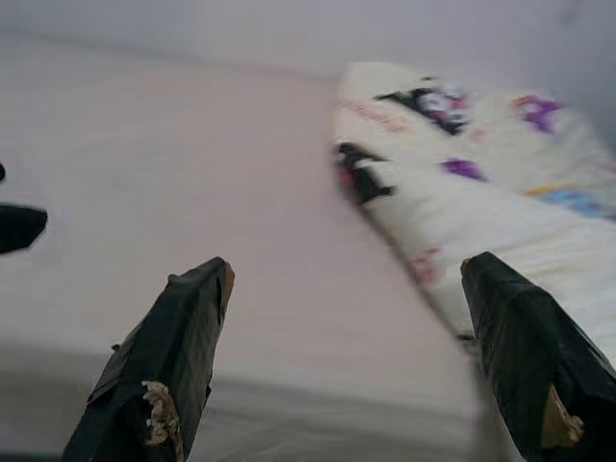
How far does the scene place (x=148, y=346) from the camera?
0.067 meters

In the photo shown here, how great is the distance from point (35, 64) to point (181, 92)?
0.351 metres

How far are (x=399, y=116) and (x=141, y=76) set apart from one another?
0.593 m

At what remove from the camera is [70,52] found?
95.3 centimetres

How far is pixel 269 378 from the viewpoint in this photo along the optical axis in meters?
0.404

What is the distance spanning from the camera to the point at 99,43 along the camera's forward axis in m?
0.988

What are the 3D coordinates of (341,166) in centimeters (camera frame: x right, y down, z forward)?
(5.1, -9.2, 61.0)

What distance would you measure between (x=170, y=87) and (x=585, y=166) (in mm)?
893

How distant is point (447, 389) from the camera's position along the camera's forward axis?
405mm

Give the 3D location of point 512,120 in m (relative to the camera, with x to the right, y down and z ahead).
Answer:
(0.438, -0.224, 0.830)

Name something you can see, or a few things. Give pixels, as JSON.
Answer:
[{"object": "blanket", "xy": [480, 183]}]

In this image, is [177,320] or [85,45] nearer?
[177,320]

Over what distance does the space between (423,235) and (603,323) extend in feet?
0.668

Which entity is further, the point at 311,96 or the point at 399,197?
the point at 311,96

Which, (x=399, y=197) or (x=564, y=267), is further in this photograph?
(x=399, y=197)

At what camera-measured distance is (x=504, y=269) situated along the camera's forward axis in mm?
91

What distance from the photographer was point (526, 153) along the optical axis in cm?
77.3

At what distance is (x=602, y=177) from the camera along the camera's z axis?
766 mm
